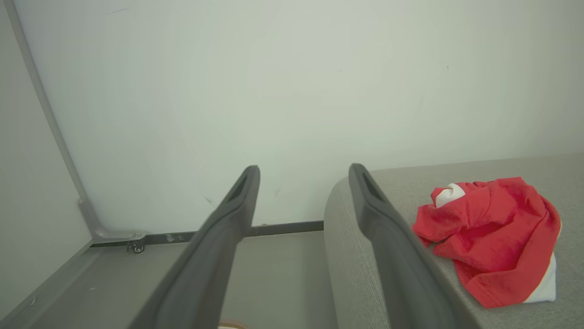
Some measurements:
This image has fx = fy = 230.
**Along the viewing direction, how far away is the spot at pixel <544, 210>? Use centimeters. No need to be exact.**
Close to 27 centimeters.

**how much further back is the spot at pixel <209, 204> compared to the red garment @ <492, 233>
Use centimeters. No need to be exact.**
By about 65 centimeters.

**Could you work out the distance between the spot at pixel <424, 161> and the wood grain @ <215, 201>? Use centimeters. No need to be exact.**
No wood grain in view, so I can't say.

